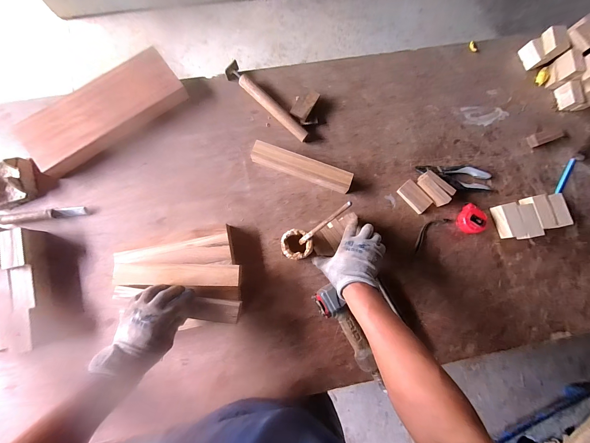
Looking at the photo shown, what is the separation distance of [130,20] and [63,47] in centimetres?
45.5

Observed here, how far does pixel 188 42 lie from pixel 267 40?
46.4cm

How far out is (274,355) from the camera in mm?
572

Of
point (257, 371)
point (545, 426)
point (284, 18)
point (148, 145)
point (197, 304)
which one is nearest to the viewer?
point (197, 304)

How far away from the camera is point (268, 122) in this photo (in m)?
0.662

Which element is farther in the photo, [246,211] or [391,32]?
[391,32]

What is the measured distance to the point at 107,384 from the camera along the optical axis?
0.362m

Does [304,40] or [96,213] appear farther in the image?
[304,40]

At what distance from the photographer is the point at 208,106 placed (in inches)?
25.53

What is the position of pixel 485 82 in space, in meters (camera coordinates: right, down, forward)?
(0.532, -0.386, 0.702)

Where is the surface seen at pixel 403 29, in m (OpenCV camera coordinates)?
(0.673, -1.185, 1.555)

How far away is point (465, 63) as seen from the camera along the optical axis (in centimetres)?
70.3

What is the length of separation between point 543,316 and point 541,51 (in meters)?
0.694

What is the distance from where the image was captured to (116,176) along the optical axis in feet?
2.060

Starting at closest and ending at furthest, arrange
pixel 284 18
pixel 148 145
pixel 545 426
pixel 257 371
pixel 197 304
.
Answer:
pixel 197 304
pixel 257 371
pixel 148 145
pixel 545 426
pixel 284 18

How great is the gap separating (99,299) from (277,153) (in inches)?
20.53

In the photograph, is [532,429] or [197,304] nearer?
[197,304]

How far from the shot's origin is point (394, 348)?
1.242 feet

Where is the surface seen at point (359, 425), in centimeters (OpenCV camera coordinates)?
(30.9, 98.6, 121.2)

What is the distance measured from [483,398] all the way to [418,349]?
132.6 cm

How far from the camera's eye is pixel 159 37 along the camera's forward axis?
58.85 inches

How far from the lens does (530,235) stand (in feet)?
2.018

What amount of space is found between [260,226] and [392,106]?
48.0 cm
